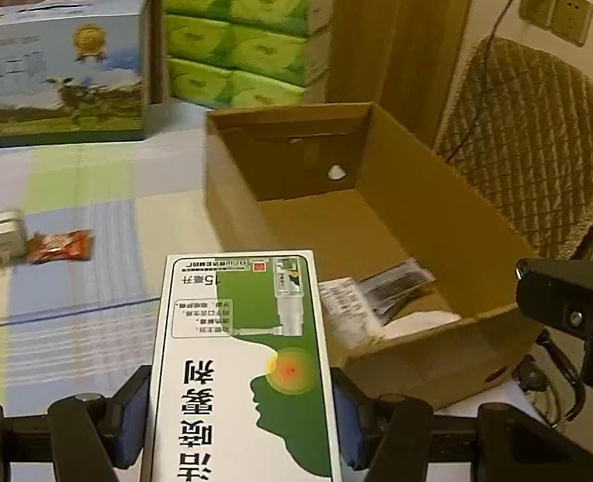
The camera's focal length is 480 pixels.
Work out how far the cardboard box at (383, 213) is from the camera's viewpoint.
59.1 cm
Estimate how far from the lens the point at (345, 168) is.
61.4 cm
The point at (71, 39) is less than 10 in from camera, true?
No
